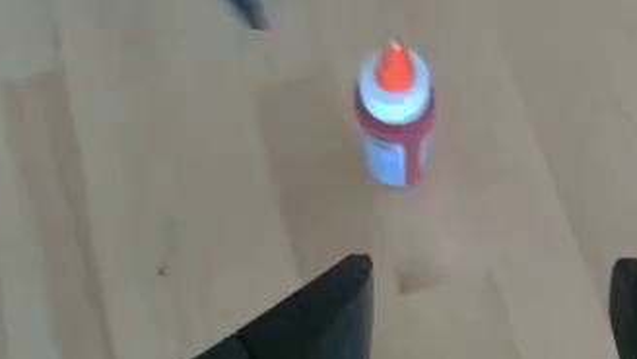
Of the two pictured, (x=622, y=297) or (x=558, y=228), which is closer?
(x=622, y=297)

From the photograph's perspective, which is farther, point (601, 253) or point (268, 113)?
point (268, 113)

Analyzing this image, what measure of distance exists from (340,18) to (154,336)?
19.6cm

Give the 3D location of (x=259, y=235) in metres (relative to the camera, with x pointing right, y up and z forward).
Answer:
(-0.029, -0.029, 0.332)

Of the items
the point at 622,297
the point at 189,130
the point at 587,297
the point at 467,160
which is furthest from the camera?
the point at 189,130

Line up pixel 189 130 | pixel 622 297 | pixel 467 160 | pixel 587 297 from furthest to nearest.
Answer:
pixel 189 130 > pixel 467 160 > pixel 587 297 > pixel 622 297

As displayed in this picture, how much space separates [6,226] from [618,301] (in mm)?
329

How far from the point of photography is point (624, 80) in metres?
0.329

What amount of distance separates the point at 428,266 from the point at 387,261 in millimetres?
21

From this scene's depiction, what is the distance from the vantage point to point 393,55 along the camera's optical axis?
0.241 metres

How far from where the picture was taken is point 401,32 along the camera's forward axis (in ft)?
1.165

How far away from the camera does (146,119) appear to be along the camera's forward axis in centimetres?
35.9

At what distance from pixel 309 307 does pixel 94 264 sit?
0.275 metres

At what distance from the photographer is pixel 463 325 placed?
0.305 metres

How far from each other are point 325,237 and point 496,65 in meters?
0.134

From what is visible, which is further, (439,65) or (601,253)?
(439,65)

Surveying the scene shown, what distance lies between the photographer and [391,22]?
1.173 ft

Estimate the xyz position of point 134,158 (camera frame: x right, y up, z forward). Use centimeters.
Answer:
(-9.4, 1.1, 35.4)

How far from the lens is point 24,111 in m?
0.370

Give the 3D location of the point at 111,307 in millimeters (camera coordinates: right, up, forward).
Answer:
(-100, -64, 332)

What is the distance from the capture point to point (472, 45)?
0.347 metres

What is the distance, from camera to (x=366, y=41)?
0.356 m
